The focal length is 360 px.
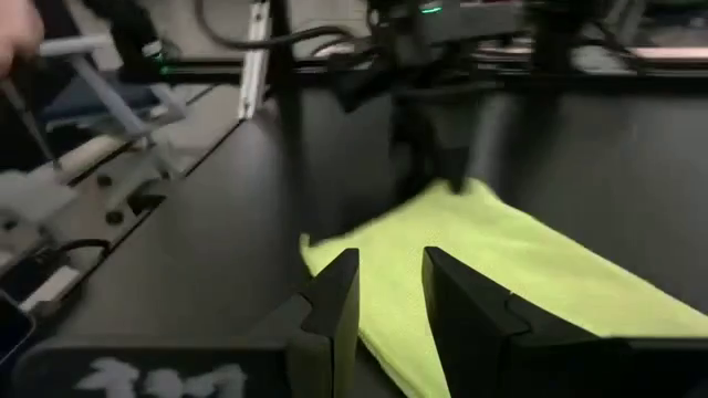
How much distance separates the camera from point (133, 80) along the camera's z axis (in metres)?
0.558

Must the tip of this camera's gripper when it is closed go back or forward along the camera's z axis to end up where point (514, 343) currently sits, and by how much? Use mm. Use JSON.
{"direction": "back", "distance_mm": 53}

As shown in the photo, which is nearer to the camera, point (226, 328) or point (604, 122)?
point (226, 328)

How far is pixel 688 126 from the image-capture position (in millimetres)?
350

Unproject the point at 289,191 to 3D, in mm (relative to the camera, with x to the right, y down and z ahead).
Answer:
(-56, -8, 303)

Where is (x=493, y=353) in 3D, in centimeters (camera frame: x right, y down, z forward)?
(2.4, 2.6, 6.2)

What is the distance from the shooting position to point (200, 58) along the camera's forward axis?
0.569m

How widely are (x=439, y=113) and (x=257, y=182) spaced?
0.165 metres

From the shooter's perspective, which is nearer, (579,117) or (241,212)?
(241,212)

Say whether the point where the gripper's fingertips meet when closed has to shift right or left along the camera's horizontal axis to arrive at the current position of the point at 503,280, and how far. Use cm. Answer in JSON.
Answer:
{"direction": "right", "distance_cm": 8.0}

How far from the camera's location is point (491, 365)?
2.49 inches

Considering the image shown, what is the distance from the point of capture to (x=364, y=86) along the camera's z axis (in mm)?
271

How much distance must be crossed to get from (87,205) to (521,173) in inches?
78.91

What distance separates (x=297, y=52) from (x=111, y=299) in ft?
1.381

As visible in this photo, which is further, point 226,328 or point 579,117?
point 579,117

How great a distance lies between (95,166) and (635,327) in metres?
2.459

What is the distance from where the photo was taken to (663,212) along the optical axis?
0.842 ft

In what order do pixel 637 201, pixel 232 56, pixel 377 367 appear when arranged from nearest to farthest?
pixel 377 367 → pixel 637 201 → pixel 232 56

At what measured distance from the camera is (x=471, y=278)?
0.082m

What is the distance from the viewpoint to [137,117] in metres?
1.469

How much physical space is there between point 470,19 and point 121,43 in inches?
20.42

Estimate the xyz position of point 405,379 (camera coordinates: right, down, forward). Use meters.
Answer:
(0.025, 0.088, 0.175)

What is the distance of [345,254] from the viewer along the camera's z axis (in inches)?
3.93

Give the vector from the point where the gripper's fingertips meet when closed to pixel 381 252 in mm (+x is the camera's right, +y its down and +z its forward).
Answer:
(7, 16, 132)

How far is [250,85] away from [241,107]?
0.096 feet

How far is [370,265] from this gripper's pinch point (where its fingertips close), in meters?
0.127

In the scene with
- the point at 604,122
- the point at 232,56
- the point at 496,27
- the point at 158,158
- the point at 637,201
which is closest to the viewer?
the point at 496,27
